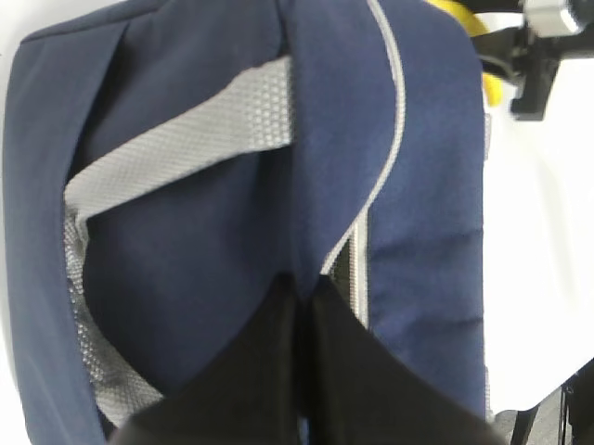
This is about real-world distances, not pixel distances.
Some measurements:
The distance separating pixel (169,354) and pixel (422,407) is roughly 0.116 metres.
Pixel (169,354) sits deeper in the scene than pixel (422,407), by 0.096 metres.
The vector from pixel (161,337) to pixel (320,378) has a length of 0.096 metres.
